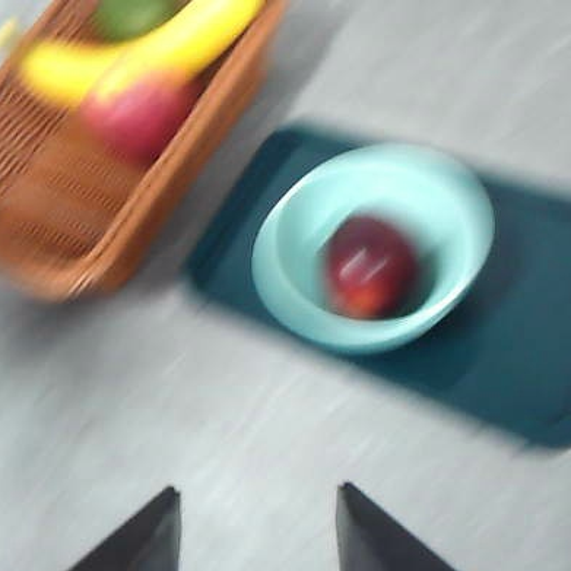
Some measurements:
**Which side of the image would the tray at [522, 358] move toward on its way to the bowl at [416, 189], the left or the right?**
Left

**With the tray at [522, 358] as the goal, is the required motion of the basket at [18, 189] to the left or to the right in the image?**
Right

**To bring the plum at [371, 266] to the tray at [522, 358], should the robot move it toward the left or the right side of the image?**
Right

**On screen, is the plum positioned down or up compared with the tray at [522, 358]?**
Up

